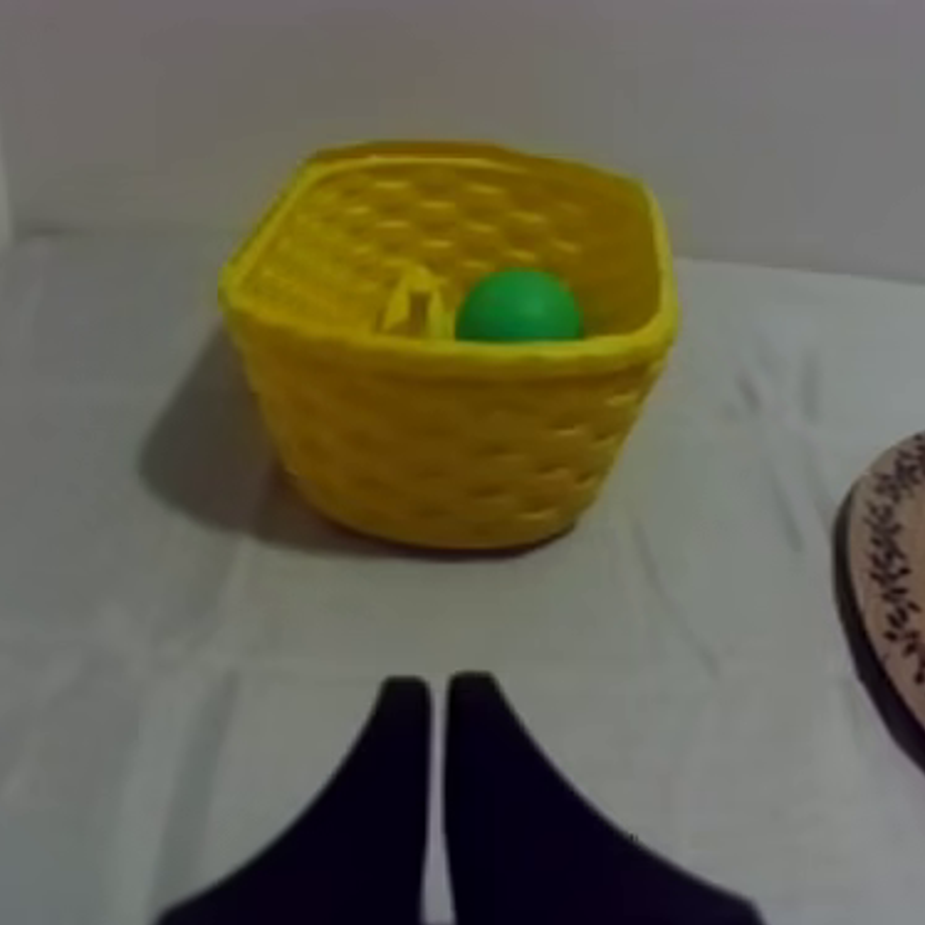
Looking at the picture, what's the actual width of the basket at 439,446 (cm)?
17.0 cm
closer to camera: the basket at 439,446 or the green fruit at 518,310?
the basket
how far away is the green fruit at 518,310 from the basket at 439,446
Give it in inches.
5.2 in
